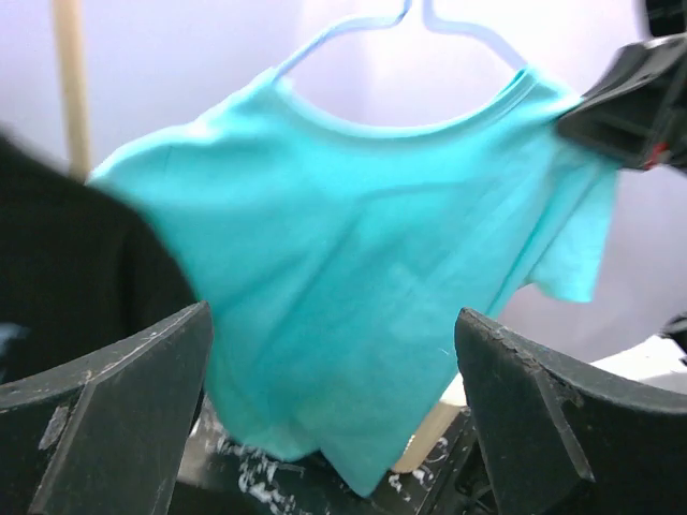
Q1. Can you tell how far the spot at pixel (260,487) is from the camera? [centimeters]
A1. The camera is 55.5 cm from the spot at pixel (260,487).

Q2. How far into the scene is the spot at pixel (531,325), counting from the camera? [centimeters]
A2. It's roughly 87.6 cm from the lens.

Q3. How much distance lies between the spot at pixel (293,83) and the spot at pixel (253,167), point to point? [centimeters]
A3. Straight line: 78.6 cm.

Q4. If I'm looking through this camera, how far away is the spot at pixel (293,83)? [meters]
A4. Close to 1.006 m.

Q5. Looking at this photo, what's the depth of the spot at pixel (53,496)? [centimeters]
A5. Its depth is about 6.9 cm.

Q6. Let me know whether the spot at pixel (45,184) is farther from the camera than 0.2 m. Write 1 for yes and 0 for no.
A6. 1

